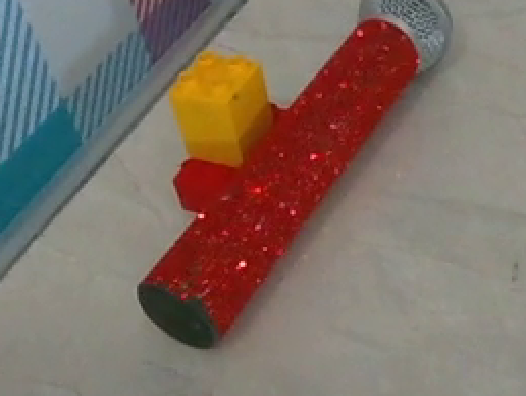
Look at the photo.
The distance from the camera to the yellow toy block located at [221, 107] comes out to 346 millimetres.
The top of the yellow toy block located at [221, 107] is 62 millimetres above the table.
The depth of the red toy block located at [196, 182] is 370 millimetres.
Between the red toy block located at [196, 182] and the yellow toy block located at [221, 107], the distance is 41 millimetres.
